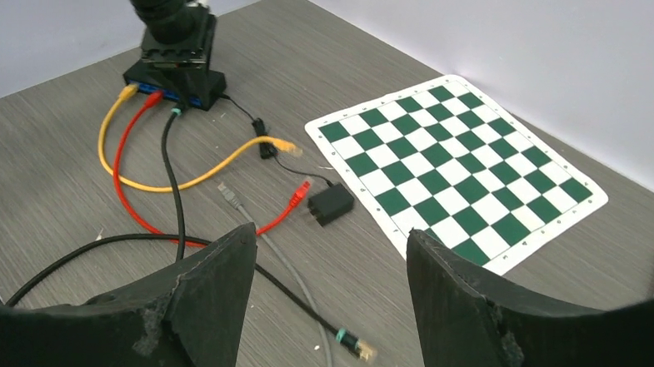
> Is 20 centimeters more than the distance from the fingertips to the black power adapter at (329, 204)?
No.
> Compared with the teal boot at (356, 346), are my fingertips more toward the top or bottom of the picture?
Top.
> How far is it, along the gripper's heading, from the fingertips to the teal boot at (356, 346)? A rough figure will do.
3 centimeters.
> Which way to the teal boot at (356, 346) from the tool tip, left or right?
Right.
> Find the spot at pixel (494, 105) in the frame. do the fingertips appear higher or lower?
Lower.
